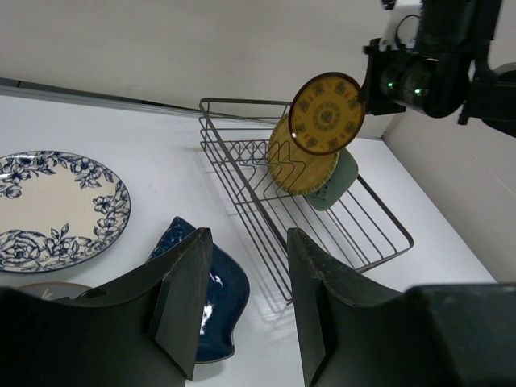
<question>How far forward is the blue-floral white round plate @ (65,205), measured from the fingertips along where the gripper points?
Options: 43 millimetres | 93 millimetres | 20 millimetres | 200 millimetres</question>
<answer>200 millimetres</answer>
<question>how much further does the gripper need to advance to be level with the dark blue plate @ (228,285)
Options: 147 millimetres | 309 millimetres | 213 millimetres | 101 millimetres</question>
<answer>101 millimetres</answer>
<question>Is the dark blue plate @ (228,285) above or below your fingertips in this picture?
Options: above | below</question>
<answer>below</answer>
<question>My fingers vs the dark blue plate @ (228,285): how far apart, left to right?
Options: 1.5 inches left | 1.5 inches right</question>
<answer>1.5 inches left</answer>
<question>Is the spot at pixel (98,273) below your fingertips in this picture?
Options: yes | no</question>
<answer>yes</answer>
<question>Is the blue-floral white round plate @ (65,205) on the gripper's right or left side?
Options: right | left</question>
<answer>left</answer>
